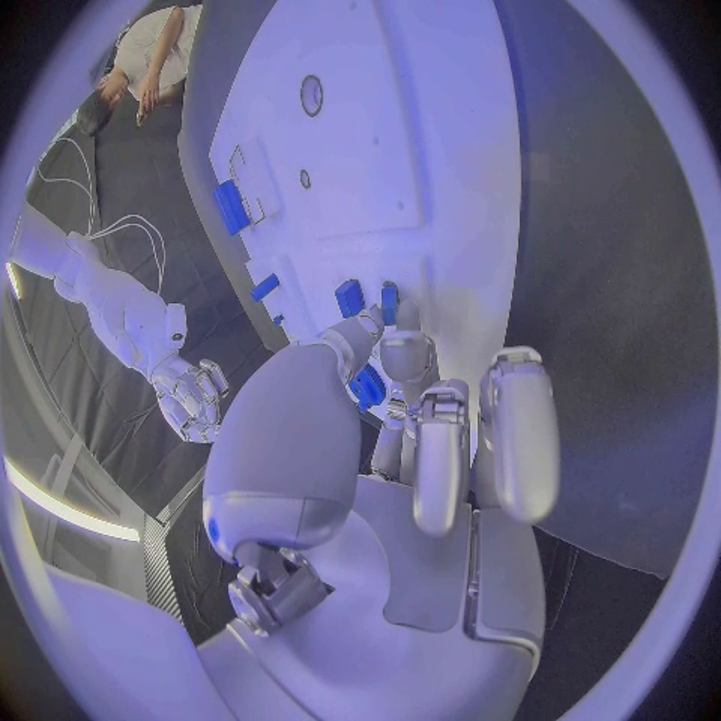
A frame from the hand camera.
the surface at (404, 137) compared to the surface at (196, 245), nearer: surface at (404, 137)
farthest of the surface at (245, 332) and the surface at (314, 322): surface at (245, 332)
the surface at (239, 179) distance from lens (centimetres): 16.8
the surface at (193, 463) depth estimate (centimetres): 95.3
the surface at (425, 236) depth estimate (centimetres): 10.3
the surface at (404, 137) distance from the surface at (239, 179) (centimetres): 20.0
